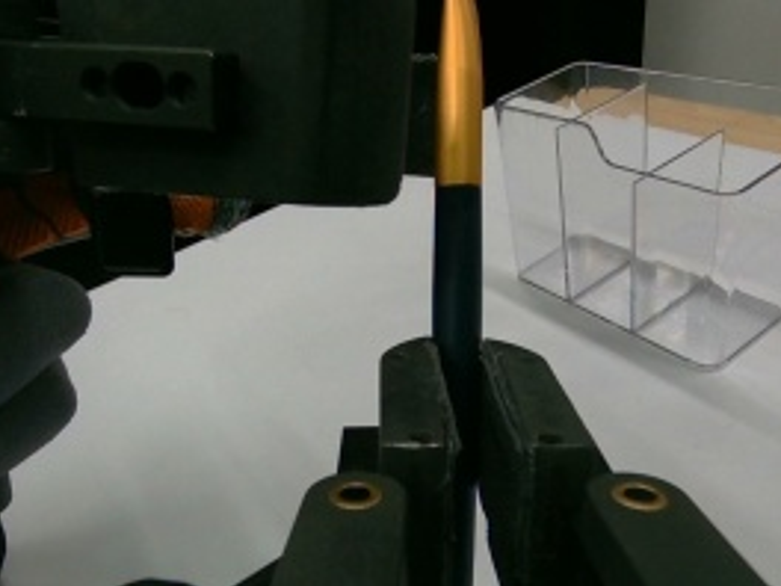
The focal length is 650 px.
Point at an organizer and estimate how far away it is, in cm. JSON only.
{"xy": [643, 264], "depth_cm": 27.8}
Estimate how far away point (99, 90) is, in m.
0.069
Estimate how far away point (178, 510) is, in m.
0.284
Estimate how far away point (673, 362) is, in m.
0.290
